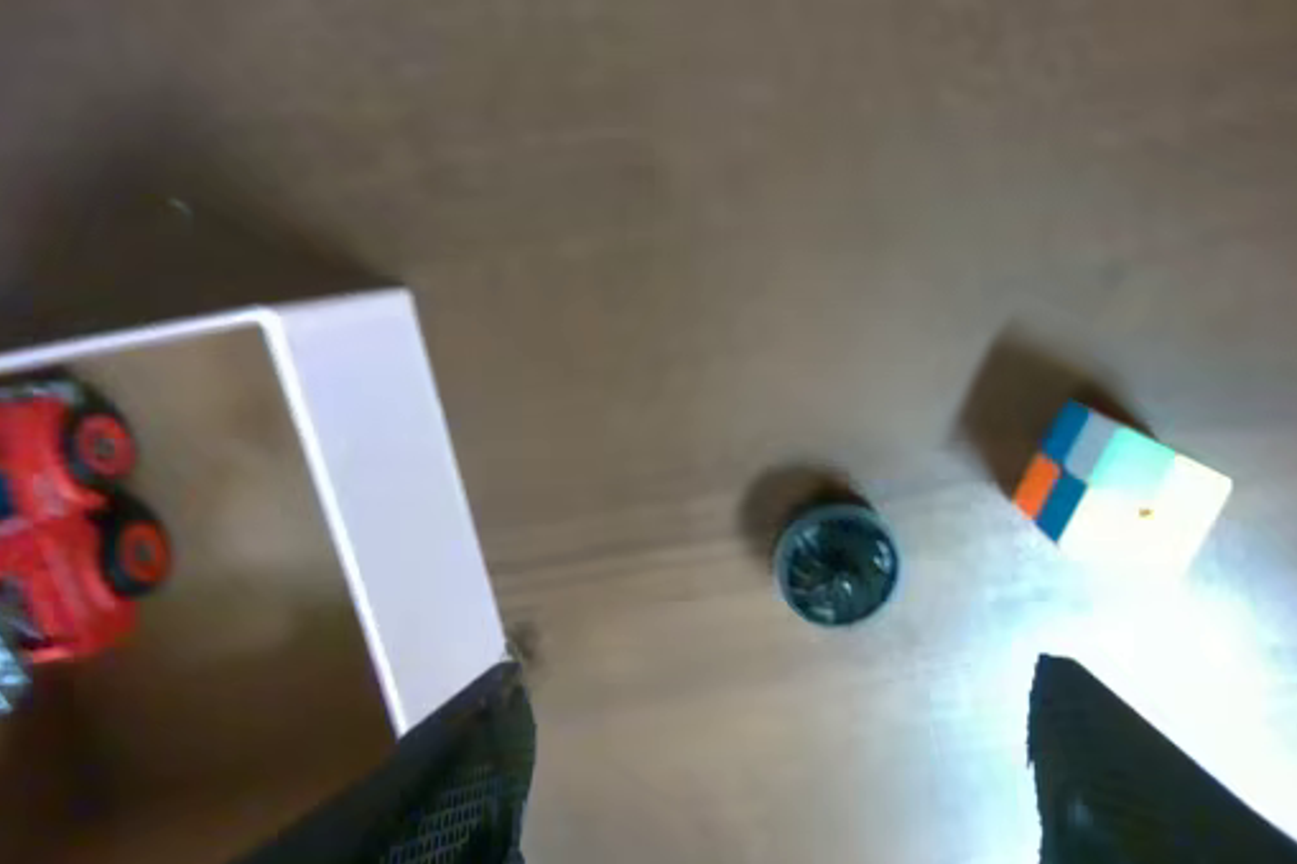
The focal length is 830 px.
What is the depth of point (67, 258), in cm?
31.1
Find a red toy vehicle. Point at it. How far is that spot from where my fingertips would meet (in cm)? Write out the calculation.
Where the fingertips would meet: at (757, 708), depth ≈ 9.5 cm
Red toy vehicle: at (57, 536), depth ≈ 28.2 cm
Ahead = object depth − fingertip depth = 28.2 − 9.5 = 18.7 cm
Right of the fingertips ≈ -24.2 cm
Down from the fingertips ≈ 1.1 cm
Straight-line distance = √(ahead² + right² + down²) = √(18.7² + (-24.2)² + 1.1²) = 30.6 cm
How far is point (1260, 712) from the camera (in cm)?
37.8
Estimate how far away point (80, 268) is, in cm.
31.2
